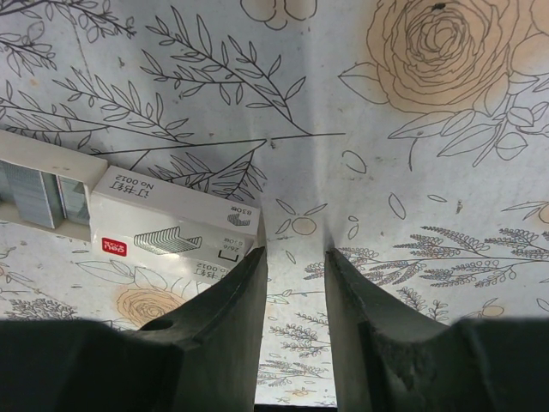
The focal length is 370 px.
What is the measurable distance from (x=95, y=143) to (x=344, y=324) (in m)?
0.10

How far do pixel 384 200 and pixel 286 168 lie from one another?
36 mm

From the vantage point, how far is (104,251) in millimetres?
135

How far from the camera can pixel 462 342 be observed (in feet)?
0.10

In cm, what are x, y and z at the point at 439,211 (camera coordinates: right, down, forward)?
(5.9, 0.2, 12.9)

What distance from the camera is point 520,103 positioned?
0.331 ft

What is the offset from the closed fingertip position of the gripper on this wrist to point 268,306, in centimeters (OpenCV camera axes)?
(-1.1, 2.8, 2.8)

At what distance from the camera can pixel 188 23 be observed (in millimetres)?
99

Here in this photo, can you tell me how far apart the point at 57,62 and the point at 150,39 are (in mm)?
30

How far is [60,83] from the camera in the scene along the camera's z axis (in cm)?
11.4

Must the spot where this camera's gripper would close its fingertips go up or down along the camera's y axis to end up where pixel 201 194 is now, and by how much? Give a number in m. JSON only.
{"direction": "up", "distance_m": 0.024}

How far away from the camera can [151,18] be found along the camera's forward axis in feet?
0.32

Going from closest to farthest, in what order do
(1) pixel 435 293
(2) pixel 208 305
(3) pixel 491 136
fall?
(2) pixel 208 305 < (3) pixel 491 136 < (1) pixel 435 293

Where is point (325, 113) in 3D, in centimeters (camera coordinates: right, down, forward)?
(1.5, -2.8, 11.0)

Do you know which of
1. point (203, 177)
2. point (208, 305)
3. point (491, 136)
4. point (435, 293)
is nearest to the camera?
point (208, 305)

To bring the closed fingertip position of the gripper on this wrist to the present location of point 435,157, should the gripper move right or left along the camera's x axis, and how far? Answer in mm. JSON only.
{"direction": "right", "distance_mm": 43}

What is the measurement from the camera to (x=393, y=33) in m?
0.09

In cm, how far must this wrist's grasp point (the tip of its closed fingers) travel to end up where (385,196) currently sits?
4.4

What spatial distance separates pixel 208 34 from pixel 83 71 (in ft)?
0.13

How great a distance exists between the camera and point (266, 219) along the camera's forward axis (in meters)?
0.14

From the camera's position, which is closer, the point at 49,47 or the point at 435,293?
the point at 49,47

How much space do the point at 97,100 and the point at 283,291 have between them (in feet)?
0.35

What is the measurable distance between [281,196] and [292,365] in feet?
0.41

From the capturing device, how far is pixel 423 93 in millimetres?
103

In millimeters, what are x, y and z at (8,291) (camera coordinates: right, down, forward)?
(-133, 43, 192)

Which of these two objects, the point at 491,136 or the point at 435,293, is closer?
the point at 491,136

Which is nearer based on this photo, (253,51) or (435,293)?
(253,51)
